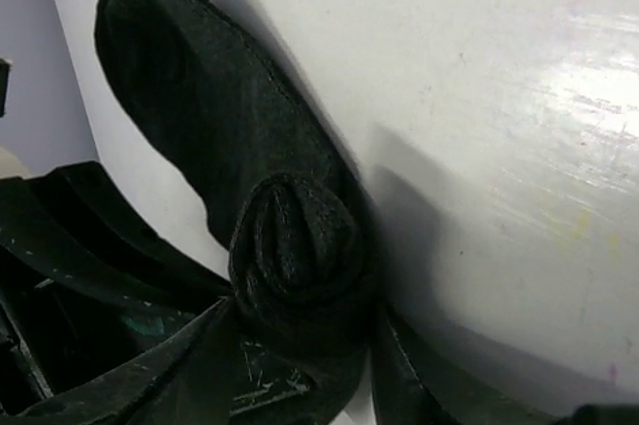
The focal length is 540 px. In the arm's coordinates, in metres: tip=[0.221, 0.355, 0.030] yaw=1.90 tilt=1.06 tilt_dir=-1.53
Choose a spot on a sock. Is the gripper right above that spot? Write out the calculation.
Sock: at (195, 80)
Spot straight below the gripper: (359, 291)
Gap right in the image: about -0.084 m
Gap up in the image: about 0.040 m
Image right, in the arm's axes = (cos(yaw), sin(yaw)) = (cos(1.90), sin(1.90)) = (-0.323, 0.946)
Image up, in the arm's axes = (-sin(yaw), cos(yaw)) = (-0.946, -0.323)
Move = gap right * image right + gap up * image up = -0.084 * (-0.323, 0.946) + 0.040 * (-0.946, -0.323) = (-0.011, -0.092) m
New position = tip + move = (0.221, 0.355) + (-0.011, -0.092) = (0.210, 0.263) m
Length of the move = sqrt((-0.011)^2 + (-0.092)^2) = 0.093 m
Lined up (within 0.02 m)? 0.093 >= 0.02, so no
